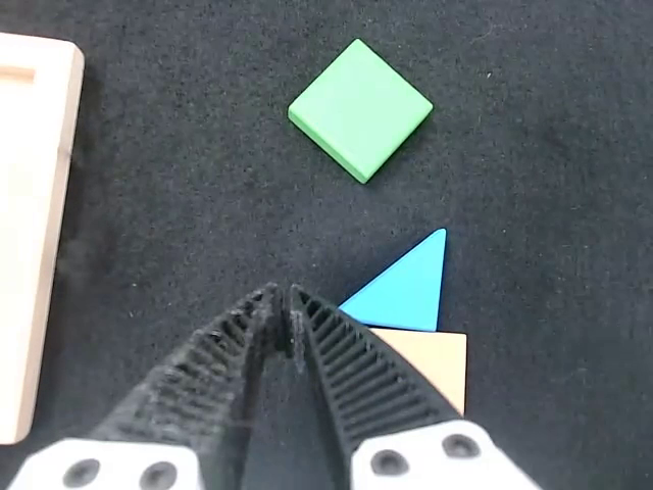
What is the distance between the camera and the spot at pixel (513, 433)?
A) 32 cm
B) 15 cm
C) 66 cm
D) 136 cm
B
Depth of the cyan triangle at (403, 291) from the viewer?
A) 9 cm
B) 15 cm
B
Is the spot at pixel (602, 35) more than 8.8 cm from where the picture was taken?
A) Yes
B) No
A
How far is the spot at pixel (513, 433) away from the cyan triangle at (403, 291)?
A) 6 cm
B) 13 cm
A
